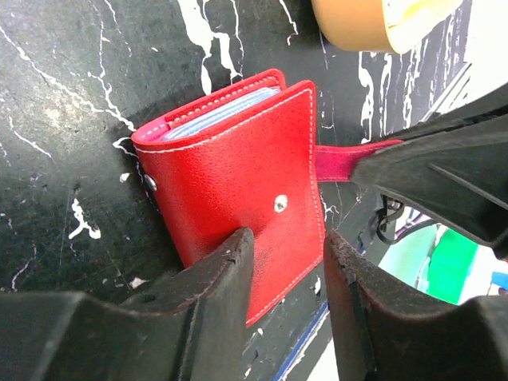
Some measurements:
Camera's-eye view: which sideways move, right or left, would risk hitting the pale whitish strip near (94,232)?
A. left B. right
A. left
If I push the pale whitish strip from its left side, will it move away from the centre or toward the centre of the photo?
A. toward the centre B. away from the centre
A. toward the centre
